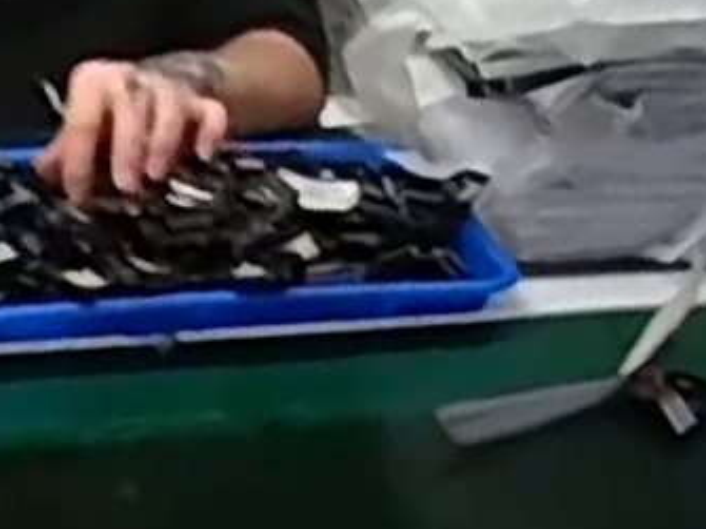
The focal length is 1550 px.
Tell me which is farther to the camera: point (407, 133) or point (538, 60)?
point (407, 133)

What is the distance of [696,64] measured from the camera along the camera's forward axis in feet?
2.782

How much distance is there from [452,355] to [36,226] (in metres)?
0.228

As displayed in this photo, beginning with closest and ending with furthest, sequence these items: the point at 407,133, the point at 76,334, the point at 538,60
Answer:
the point at 76,334 → the point at 538,60 → the point at 407,133

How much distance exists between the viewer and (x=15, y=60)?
114.3cm

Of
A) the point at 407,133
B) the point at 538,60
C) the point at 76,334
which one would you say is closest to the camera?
the point at 76,334

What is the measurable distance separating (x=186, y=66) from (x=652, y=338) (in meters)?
0.346

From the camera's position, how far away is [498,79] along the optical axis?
88.1 centimetres

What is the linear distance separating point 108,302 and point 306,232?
0.112 meters

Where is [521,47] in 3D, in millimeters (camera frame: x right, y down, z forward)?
(95, -122, 866)

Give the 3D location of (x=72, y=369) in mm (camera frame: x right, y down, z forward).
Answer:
(-143, 54, 815)

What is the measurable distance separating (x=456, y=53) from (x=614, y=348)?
20.1 cm

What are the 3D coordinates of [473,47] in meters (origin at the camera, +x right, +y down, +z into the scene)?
(0.069, -0.126, 0.894)

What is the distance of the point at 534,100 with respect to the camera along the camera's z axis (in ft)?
2.821

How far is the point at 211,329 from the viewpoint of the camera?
797 millimetres

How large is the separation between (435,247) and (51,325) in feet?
0.657

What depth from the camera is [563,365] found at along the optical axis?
2.722 feet

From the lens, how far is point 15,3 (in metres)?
1.133

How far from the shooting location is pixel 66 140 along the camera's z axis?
86.6cm

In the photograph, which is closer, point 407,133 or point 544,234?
point 544,234

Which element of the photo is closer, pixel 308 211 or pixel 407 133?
pixel 308 211

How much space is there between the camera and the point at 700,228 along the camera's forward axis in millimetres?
867

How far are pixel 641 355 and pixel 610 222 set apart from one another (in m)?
0.085
